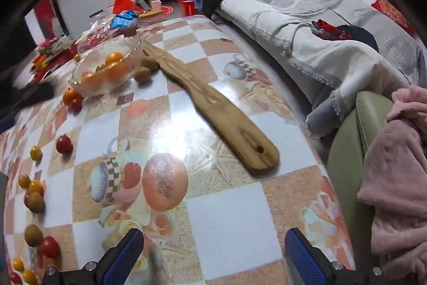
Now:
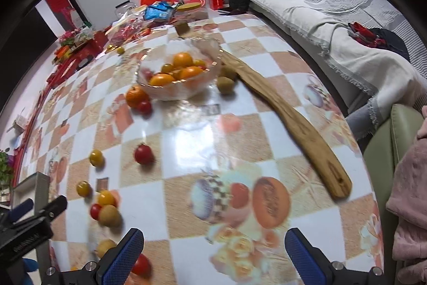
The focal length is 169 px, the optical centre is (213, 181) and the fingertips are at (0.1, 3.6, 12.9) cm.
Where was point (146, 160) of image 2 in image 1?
[66, 150]
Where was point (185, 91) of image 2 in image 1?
[107, 85]
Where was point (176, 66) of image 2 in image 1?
[106, 64]
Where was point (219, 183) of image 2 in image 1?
[114, 164]
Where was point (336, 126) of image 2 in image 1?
[259, 94]
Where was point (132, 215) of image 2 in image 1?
[52, 202]
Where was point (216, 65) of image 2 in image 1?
[132, 56]
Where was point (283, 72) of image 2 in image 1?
[207, 55]
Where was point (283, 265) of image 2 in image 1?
[181, 259]
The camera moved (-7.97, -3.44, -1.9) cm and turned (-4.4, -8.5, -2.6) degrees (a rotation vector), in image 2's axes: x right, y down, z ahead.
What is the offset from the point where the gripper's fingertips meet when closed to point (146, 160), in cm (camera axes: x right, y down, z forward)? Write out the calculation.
Match in image 1: (66, 150)
Lens distortion: too large to triangulate
Estimated depth ~ 18.2 cm
Right of the camera ~ -7.7 cm
Down from the camera ~ -2.5 cm
Offset = (right, down, depth) - fingertips = (-7.7, -2.5, 18.2) - (0.1, 3.6, 12.9) = (-7.8, -6.1, 5.3) cm
Would the fingertips close on that exact spot? no
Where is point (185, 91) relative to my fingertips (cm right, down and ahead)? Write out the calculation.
Match in image 1: (107, 85)
Lens distortion: too large to triangulate
Estimated depth ~ 18.3 cm
Right of the camera ~ -3.5 cm
Down from the camera ~ -11.1 cm
Offset = (right, down, depth) - fingertips = (-3.5, -11.1, 18.3) - (0.1, 3.6, 12.9) = (-3.6, -14.7, 5.4) cm
Would the fingertips close on that exact spot? no
